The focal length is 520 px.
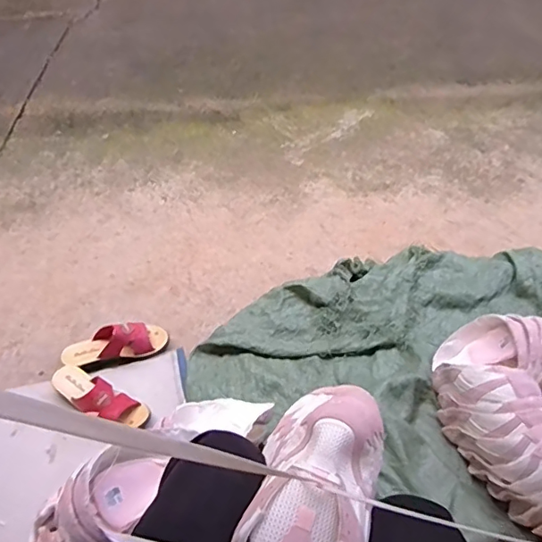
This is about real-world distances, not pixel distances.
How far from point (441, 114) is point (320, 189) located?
641mm

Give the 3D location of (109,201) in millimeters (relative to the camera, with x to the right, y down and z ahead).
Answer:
(-491, -207, 1596)

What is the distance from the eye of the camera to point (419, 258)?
51.57 inches

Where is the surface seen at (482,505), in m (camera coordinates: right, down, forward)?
(0.382, 0.425, 0.901)

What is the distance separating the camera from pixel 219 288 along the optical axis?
1306 millimetres

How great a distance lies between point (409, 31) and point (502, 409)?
2.074 metres

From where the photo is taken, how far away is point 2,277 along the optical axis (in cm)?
134.4

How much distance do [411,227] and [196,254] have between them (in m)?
0.608

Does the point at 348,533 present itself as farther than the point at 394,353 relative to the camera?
No

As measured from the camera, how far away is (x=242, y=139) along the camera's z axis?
1.842 m

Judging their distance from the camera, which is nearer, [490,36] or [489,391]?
[489,391]

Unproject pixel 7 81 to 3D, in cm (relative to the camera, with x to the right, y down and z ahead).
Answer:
(-109.4, -77.7, 222.7)

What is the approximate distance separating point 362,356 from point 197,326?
0.393 meters

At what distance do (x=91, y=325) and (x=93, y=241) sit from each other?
324mm

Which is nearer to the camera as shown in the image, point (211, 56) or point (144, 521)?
point (144, 521)

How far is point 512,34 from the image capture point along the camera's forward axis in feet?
8.161

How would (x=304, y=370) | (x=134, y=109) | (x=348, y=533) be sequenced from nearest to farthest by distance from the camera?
(x=348, y=533) → (x=304, y=370) → (x=134, y=109)

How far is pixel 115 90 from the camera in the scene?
211.9 cm

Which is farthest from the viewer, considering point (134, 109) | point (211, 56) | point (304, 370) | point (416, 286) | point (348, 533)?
point (211, 56)

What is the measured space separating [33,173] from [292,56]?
1.186 metres

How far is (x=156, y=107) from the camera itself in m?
2.010

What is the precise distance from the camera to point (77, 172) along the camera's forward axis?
1.703 meters

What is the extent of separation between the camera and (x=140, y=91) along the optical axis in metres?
2.104
